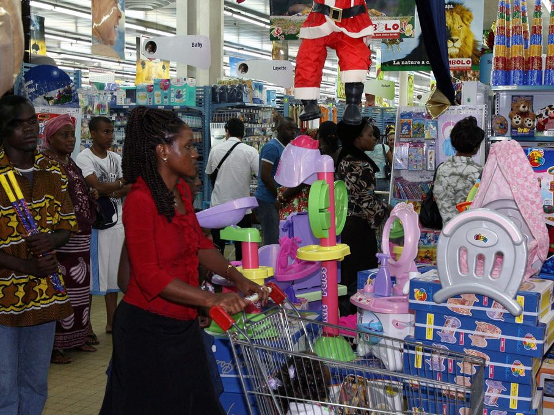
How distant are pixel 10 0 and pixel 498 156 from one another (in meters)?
2.38

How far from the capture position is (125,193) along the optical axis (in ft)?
18.0

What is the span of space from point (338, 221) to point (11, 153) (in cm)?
165

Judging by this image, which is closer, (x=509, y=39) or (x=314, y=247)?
(x=314, y=247)

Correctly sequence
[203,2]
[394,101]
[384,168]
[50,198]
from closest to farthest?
[50,198]
[384,168]
[203,2]
[394,101]

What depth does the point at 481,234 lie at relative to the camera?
2831mm

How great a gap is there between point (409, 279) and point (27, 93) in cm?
435

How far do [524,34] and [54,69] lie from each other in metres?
4.12

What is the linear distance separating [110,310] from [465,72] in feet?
21.5

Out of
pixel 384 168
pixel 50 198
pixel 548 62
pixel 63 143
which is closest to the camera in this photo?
pixel 50 198

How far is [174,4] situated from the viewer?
1606 centimetres

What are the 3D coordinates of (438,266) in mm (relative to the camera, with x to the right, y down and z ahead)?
(693, 253, 2929)

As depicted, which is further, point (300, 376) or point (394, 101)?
point (394, 101)

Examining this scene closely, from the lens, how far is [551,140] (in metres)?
5.96

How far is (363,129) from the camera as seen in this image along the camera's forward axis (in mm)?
5212

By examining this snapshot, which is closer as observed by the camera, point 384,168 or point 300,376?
point 300,376

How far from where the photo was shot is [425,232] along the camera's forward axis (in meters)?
6.21

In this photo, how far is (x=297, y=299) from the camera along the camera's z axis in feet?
12.8

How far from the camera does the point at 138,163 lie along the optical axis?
2.44 meters

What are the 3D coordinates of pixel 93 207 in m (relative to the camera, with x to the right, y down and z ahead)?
(-1.32, 0.00, 4.93)

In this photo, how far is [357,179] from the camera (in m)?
5.02

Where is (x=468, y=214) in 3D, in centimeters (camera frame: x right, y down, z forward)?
(80, 3, 285)

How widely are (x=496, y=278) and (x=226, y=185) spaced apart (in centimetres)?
452
